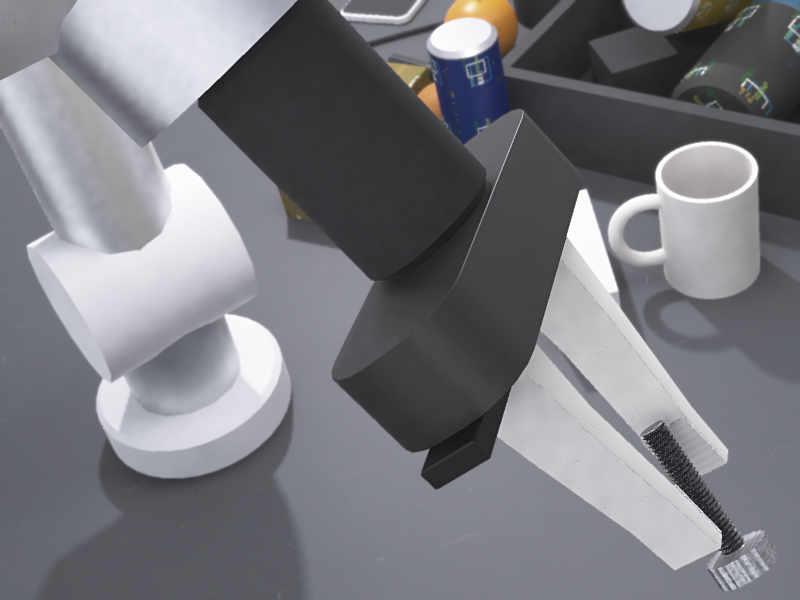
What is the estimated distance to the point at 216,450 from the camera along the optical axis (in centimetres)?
88.1

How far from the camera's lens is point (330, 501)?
0.857 metres

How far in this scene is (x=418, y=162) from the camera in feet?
1.065

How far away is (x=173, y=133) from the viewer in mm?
1225

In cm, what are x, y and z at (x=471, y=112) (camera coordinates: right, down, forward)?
(5.4, -14.1, 100.7)

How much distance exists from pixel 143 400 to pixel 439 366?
0.623 metres

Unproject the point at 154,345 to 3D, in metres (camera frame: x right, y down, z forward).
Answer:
(-0.152, 0.028, 0.833)

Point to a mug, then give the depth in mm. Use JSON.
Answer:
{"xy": [697, 229], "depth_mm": 888}

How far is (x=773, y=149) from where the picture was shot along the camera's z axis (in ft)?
3.087

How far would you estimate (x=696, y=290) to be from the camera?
92.5 centimetres

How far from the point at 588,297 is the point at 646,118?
25.48 inches

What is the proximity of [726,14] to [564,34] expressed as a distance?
0.135 metres

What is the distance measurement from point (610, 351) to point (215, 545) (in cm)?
52.1

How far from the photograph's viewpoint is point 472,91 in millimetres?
995

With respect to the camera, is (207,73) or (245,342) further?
(245,342)

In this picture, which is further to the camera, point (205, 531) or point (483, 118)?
point (483, 118)

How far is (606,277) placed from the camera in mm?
899

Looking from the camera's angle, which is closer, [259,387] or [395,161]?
[395,161]
